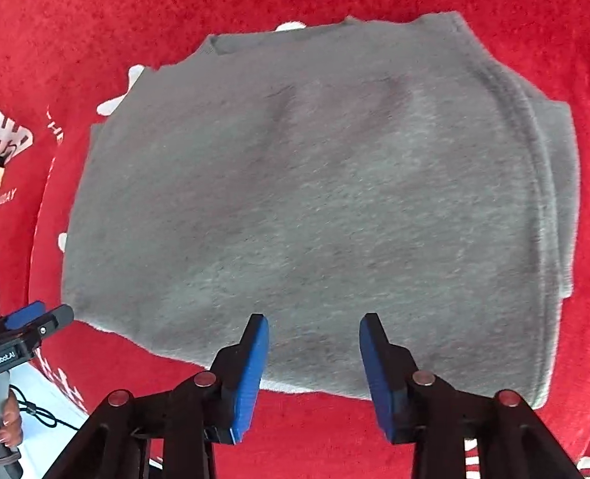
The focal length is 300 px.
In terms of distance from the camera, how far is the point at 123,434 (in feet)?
0.181

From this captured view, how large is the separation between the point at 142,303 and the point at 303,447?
169 mm

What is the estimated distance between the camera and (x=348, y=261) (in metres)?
0.180

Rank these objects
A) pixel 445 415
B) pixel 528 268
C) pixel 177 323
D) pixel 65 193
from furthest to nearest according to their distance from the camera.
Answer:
pixel 65 193, pixel 177 323, pixel 528 268, pixel 445 415

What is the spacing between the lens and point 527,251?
145 millimetres

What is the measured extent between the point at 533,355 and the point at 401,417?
0.459ft

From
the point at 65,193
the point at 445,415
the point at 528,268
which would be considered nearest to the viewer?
the point at 445,415

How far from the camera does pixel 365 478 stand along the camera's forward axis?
16.2 centimetres

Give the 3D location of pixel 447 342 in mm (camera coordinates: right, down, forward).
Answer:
(91, 61, 153)

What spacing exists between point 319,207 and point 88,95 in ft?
1.292

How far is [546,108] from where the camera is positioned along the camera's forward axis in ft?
0.488

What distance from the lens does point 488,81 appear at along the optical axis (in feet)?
0.546

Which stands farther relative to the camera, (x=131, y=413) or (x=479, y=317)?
(x=479, y=317)

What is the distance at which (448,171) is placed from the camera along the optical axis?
0.169 meters

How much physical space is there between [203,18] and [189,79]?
0.067 m

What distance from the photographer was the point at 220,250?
207 millimetres

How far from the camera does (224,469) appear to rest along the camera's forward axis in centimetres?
20.1

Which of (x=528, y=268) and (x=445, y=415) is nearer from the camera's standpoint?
(x=445, y=415)

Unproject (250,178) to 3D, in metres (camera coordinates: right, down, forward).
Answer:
(-0.032, -0.044, 0.209)

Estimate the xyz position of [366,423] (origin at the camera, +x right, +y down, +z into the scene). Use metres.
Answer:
(0.046, 0.123, 0.166)

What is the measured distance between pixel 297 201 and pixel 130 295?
0.161m
